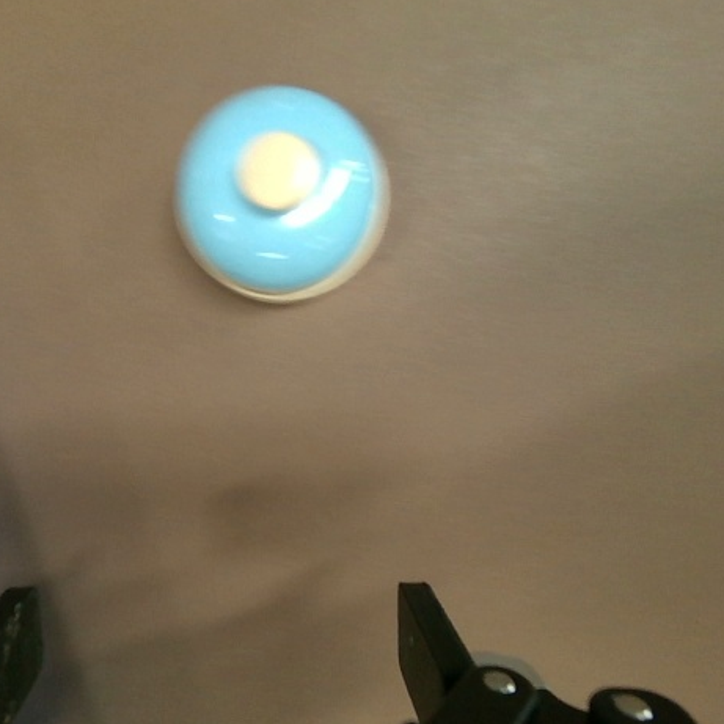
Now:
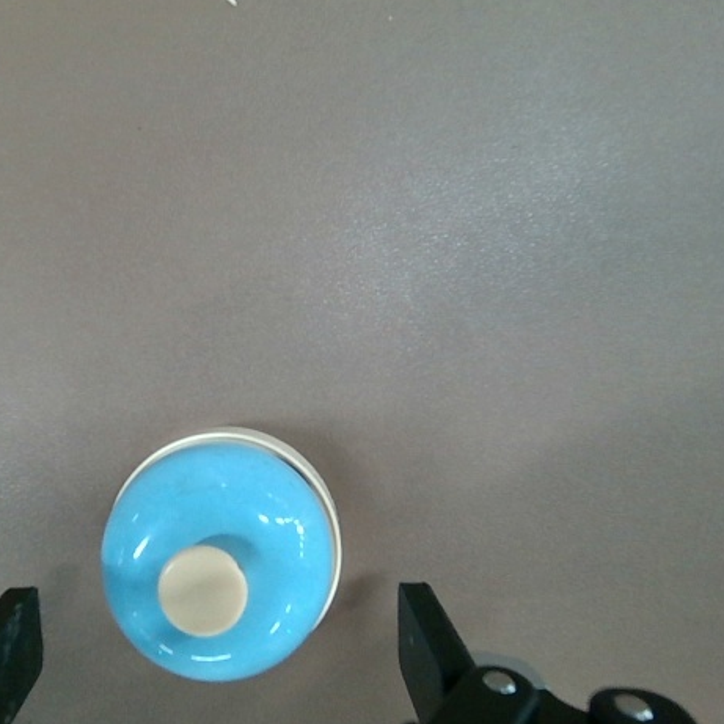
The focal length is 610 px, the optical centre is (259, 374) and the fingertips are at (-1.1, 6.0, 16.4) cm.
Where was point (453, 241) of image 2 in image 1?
out of view
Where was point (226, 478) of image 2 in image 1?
[293, 107]
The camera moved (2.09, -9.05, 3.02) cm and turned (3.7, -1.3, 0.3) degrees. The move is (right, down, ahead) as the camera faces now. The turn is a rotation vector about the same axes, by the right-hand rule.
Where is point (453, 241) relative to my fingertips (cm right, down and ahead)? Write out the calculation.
Match in image 1: out of view, so can't triangulate
Estimated depth ≈ 16.8 cm
Right of the camera = (x - centre x) · depth / focal length = (453 - 259) · 16.8 / 610 = 5.3 cm
Down from the camera = (y - centre y) · depth / focal length = (241 - 374) · 16.8 / 610 = -3.7 cm
From the fingertips = (right, down, depth) - fingertips = (5.3, -3.7, 16.8) - (-1.1, 6.0, 16.4) = (6.4, -9.7, 0.4) cm
Between the fingers? no
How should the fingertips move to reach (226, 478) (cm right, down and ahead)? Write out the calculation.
Match in image 1: (293, 107)
Lens distortion: small
Corrected for the turn = (293, 107) rotated by (-3.7, 1.3, -0.3) degrees = (305, 152)
Disparity in y = 152 - 478 = -326 px
Pixels from centre = 152 - 374 = -222 px
Depth = (focal length · move down - pixels from centre · move ahead) / disparity = (610 · (-9.05) - (-222) · 3.02) / (-326) = (-5520.5 - (-670.44)) / (-326) = -4850.06 / (-326) = 14.9 cm
Right of the camera = (x - centre x) · depth / focal length = (226 - 259) · 14.9 / 610 = -0.8 cm
Down from the camera = (y - centre y) · depth / focal length = (478 - 374) · 14.9 / 610 = 2.5 cm
From the fingertips = (right, down, depth) - fingertips = (-0.8, 2.5, 14.9) - (-1.1, 6.0, 16.4) = (0.3, -3.5, -1.5) cm
Between the fingers? no
